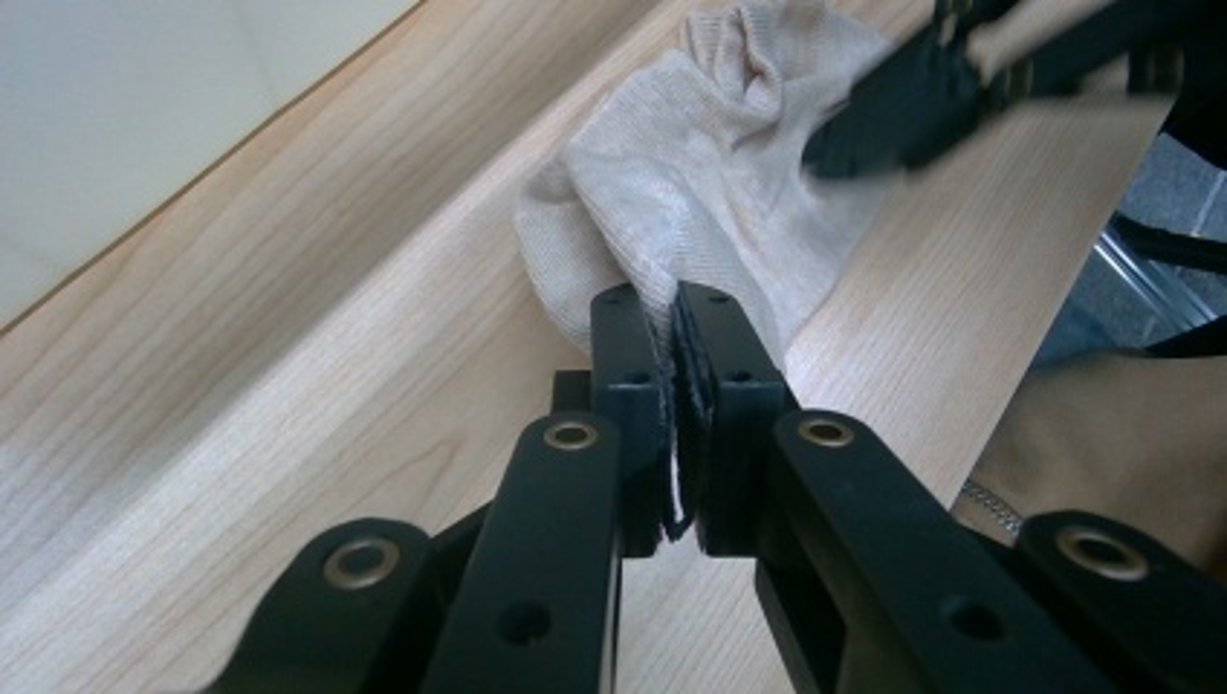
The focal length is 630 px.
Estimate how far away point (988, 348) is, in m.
0.20
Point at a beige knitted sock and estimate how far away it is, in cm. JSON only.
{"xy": [748, 221], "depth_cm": 18.2}
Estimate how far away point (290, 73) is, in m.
0.14
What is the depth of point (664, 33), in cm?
19.3
